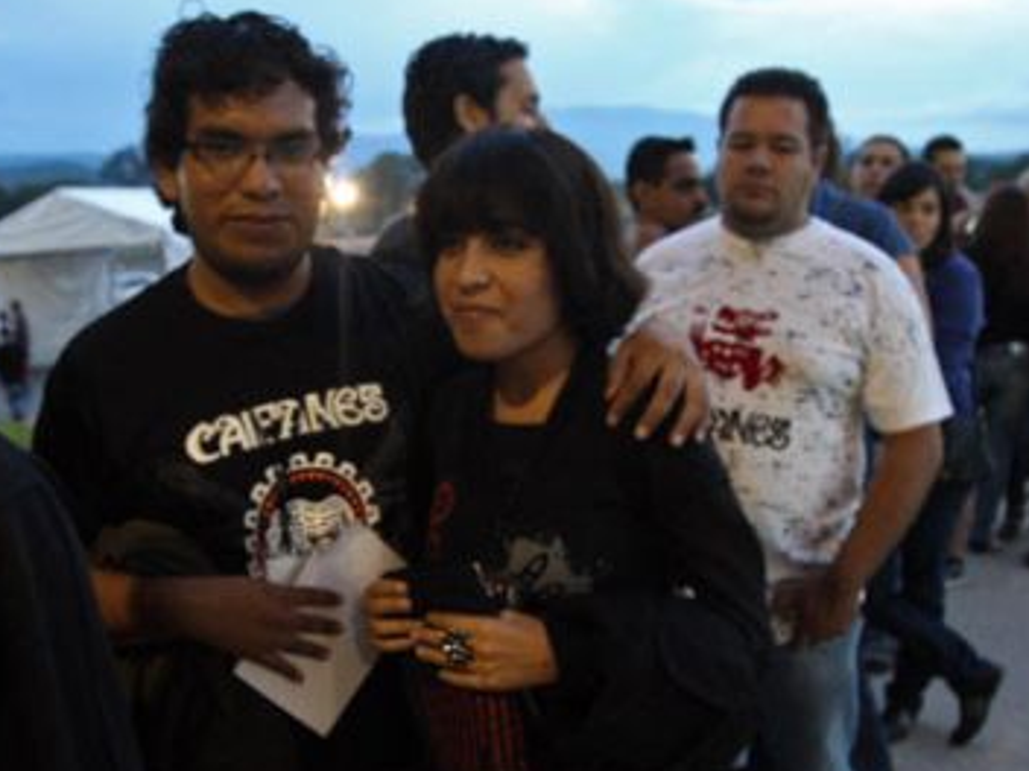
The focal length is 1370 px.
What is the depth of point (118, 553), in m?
1.354
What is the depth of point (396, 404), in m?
1.402
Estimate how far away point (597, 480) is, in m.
1.284
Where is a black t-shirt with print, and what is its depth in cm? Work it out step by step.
Position in the image: (258, 448)
Edge pixels: (171, 278), (410, 763)
Apparent span = √((410 − 171)² + (763 − 278)²) = 541 px
Physical span ≈ 54.2 cm
Depth = focal length × physical span / apparent span = 1370 × 54.2 / 541 = 137.3 cm
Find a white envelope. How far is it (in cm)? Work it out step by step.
Position in the image: (352, 641)
Edge pixels: (299, 719), (366, 527)
Apparent span = √((366 − 299)² + (719 − 527)²) = 203 px
Physical span ≈ 20.5 cm
Depth = focal length × physical span / apparent span = 1370 × 20.5 / 203 = 138.3 cm
